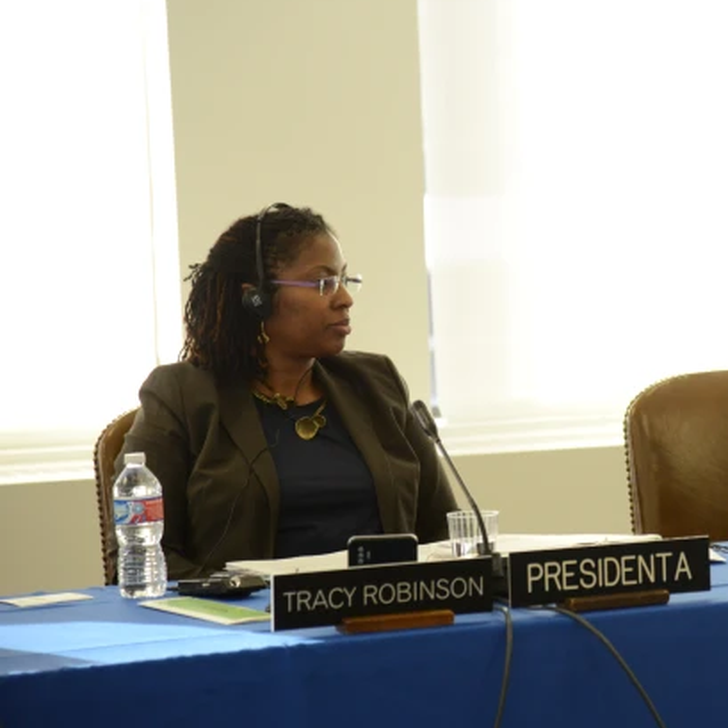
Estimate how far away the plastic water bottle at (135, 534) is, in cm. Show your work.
Edge pixels: (135, 451), (142, 598)
Real span across the view ≈ 19.0 cm
Span in the image = √((142 - 135)² + (598 - 451)²) = 147 px
Focal length ≈ 3140 px
Depth = focal length × real span / span in the image = 3140 × 19.0 / 147 = 405.9 cm
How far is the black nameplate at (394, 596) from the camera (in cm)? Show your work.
Edge pixels: (271, 603), (491, 582)
Real span across the view ≈ 25.3 cm
Span in the image = √((491 - 271)² + (603 - 582)²) = 221 px
Depth = focal length × real span / span in the image = 3140 × 25.3 / 221 = 359.5 cm
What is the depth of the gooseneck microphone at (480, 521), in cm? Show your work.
Edge pixels: (418, 400), (491, 555)
Real span across the view ≈ 21.3 cm
Span in the image = √((491 - 418)² + (555 - 400)²) = 171 px
Depth = focal length × real span / span in the image = 3140 × 21.3 / 171 = 391.1 cm
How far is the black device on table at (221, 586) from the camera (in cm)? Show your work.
Edge pixels: (176, 585), (267, 585)
Real span across the view ≈ 11.3 cm
Span in the image = 267 - 176 = 91 px
Depth = focal length × real span / span in the image = 3140 × 11.3 / 91 = 389.9 cm
